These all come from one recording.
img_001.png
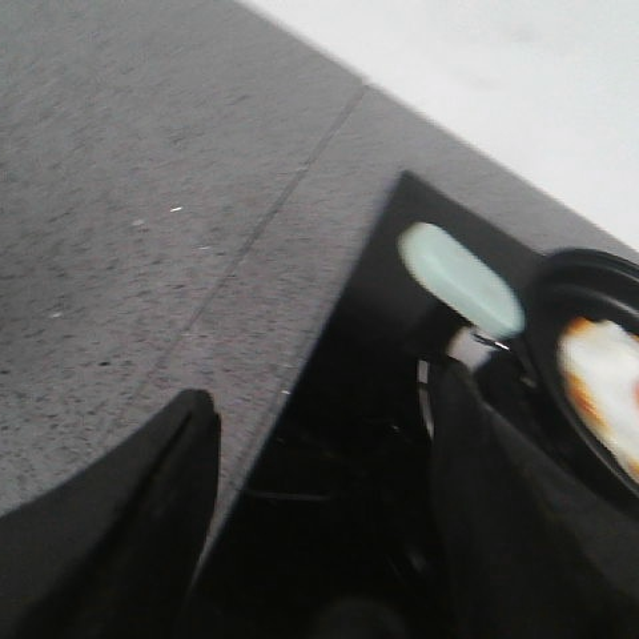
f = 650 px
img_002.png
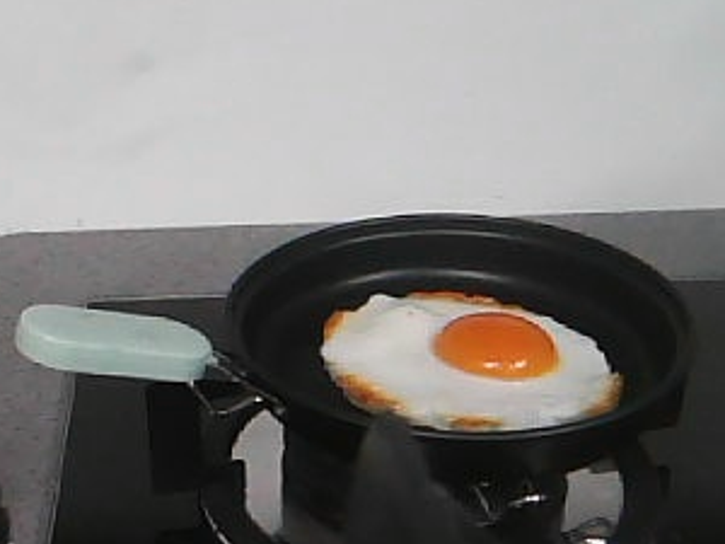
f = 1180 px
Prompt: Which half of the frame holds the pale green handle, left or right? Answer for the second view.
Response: left

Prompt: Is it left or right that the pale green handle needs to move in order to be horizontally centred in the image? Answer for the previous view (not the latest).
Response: left

